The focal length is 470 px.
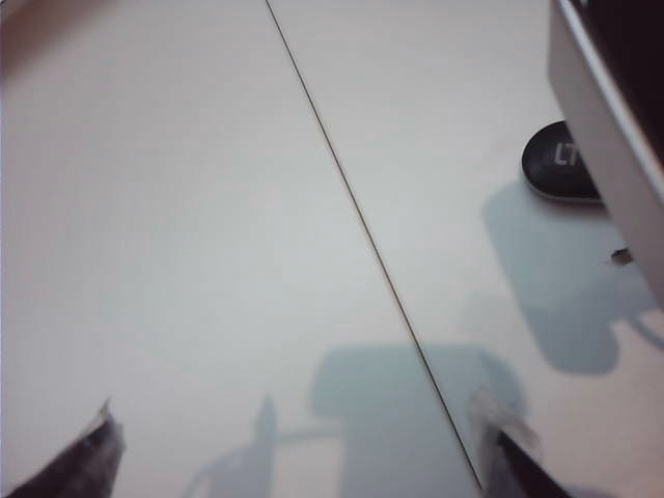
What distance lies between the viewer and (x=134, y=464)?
0.239 meters

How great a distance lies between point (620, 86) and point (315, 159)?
0.198m

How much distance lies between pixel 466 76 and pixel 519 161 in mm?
57

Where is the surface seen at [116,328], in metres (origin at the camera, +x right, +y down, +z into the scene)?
(-0.130, 0.045, 0.274)

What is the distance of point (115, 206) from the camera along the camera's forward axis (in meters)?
0.309

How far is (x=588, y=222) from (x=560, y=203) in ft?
0.045

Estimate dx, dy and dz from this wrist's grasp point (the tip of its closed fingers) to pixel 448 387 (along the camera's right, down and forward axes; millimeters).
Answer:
(53, 18, 98)

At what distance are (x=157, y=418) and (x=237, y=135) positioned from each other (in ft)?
0.544

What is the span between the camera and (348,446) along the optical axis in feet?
0.660

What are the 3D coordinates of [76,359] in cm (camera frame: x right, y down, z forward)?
(-15.6, 6.4, 27.9)

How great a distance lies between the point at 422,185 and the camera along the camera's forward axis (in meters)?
0.228

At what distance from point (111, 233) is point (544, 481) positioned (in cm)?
29.2

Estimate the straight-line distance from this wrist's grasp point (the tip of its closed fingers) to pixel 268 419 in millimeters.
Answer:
133

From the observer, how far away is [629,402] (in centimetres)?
16.8

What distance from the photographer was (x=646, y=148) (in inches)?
2.64

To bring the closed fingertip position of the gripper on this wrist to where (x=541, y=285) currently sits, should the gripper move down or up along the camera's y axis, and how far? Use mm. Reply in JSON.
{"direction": "up", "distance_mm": 23}

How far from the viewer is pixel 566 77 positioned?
0.081 meters

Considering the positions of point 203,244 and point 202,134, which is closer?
point 203,244

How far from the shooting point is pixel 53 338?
0.291m

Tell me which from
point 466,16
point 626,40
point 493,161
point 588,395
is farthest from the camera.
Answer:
point 466,16

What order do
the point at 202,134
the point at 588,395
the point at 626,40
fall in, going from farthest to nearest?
the point at 202,134 → the point at 588,395 → the point at 626,40

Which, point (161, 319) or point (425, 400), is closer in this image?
point (425, 400)

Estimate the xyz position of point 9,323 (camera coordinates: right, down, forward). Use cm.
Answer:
(-21.9, 4.8, 31.2)

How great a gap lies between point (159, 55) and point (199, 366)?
0.768ft

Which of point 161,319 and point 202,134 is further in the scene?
point 202,134

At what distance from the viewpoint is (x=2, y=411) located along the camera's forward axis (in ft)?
0.947

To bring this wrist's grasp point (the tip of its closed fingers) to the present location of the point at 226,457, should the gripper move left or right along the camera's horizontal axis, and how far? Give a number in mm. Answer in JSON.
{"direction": "left", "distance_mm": 44}
